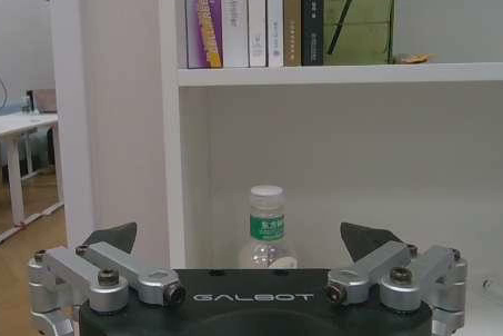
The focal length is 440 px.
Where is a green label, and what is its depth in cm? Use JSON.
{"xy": [268, 229], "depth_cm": 50.2}
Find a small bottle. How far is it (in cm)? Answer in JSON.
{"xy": [364, 43], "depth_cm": 55.4}
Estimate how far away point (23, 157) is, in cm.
442.1
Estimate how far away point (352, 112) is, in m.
0.689
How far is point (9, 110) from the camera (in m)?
4.193
